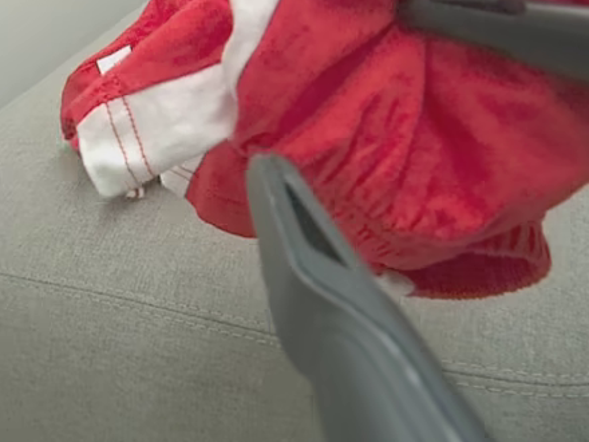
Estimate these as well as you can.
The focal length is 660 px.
Where along the depth axis is point column 538, row 316, counting from the camera, in centimetres? Answer in JSON.
Answer: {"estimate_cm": 35.4}
I'd like the distance from the camera to point column 333, row 153. In centimetres, please. Answer in JSON.
Answer: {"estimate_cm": 17.5}
As seen in the photo, which lies farther from the camera: point column 312, row 85 or point column 510, row 253? Answer in JSON.
Answer: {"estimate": "point column 510, row 253"}
Estimate the camera's range to point column 177, row 415. In centimetres, please. Answer in JSON.
Answer: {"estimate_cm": 37.4}
How far apart are point column 177, row 415 and point column 312, row 85 in real space, point to point, in centimetres? Answer in JSON.
Answer: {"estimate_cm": 25.7}
